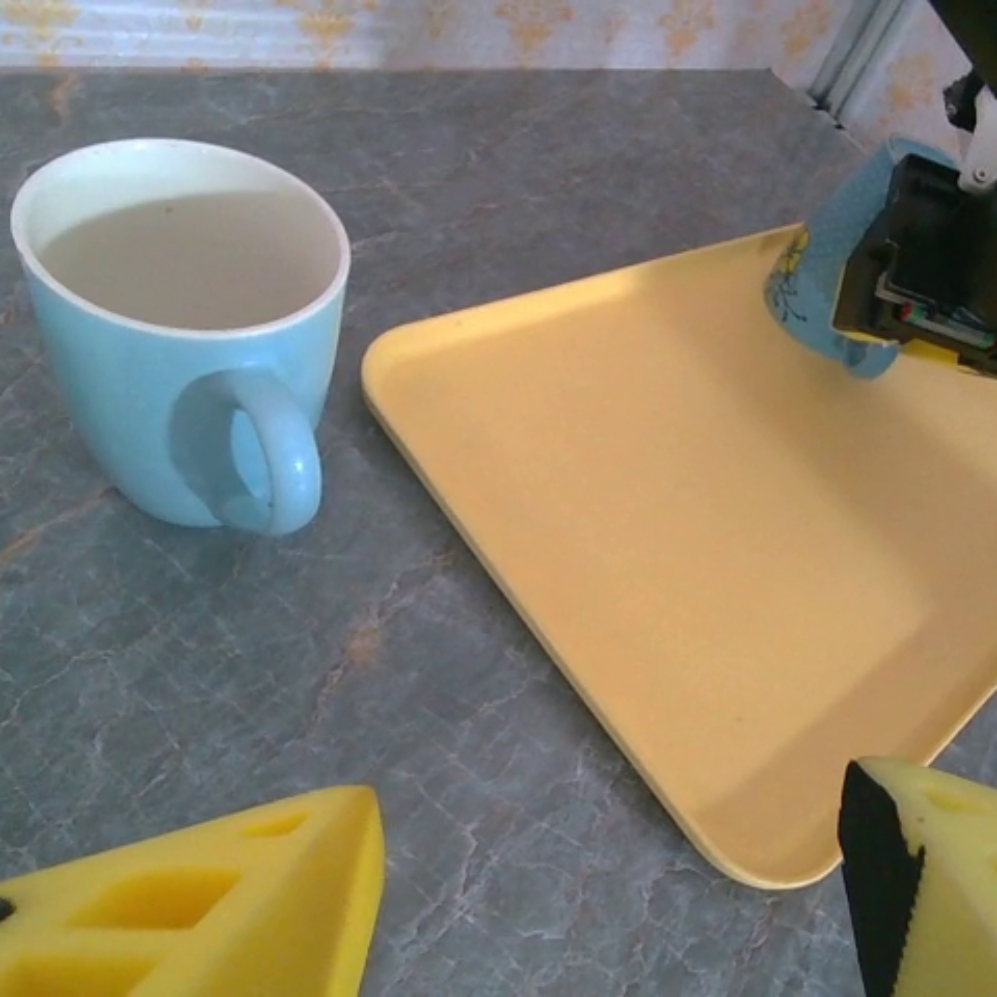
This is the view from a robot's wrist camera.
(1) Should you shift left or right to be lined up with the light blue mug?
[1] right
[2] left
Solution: [2] left
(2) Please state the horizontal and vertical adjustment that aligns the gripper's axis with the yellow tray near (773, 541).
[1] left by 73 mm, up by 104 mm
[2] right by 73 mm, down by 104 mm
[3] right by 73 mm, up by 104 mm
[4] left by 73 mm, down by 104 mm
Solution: [2] right by 73 mm, down by 104 mm
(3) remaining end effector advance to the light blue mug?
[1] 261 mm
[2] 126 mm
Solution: [2] 126 mm
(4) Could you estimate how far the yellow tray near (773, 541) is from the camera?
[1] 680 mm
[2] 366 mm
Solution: [2] 366 mm
